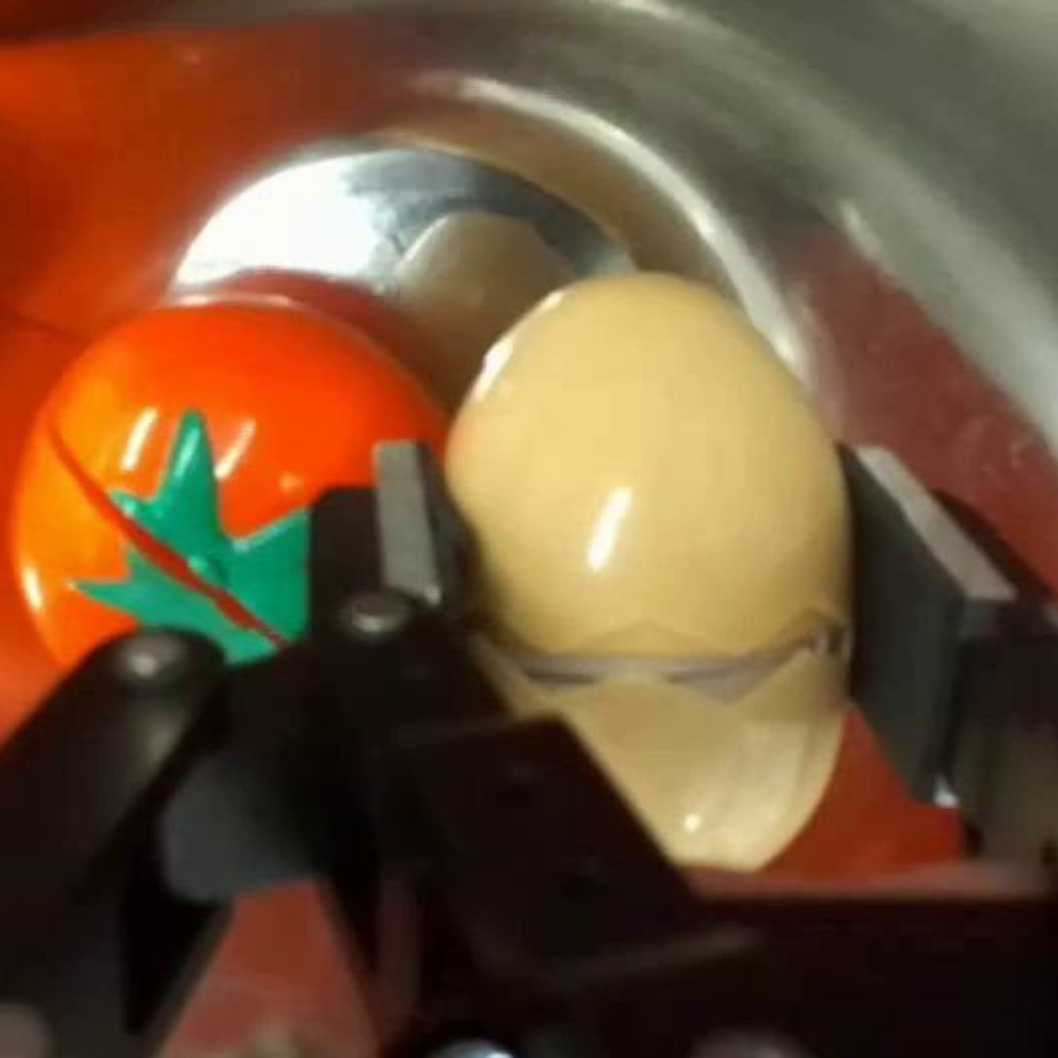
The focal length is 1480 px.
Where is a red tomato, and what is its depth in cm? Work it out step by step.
Pixel: (222, 411)
Edges: (65, 659), (320, 317)
Size in pixels = √((320 − 65)² + (659 − 317)²) = 427 px
Actual size ≈ 5.2 cm
Depth = focal length × actual size / size in pixels = 1480 × 5.2 / 427 = 18.0 cm
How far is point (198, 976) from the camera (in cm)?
12.0
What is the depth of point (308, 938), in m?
0.185
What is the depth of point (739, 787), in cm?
14.2
